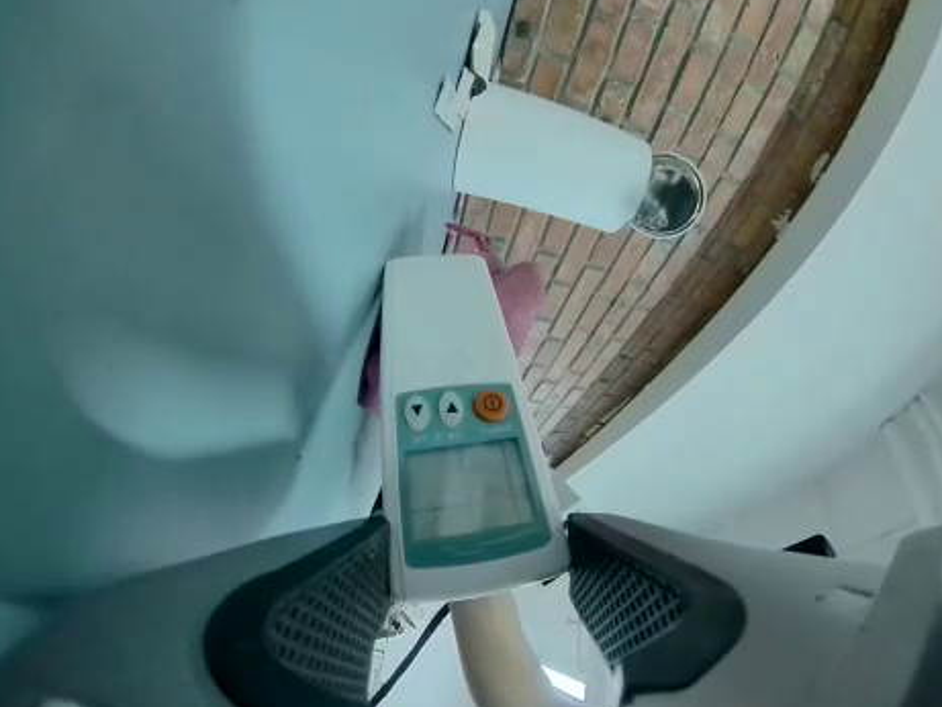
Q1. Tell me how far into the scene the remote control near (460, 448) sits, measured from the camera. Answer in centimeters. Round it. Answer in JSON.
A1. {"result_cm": 10}

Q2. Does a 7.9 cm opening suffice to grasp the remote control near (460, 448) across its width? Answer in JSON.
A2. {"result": true}

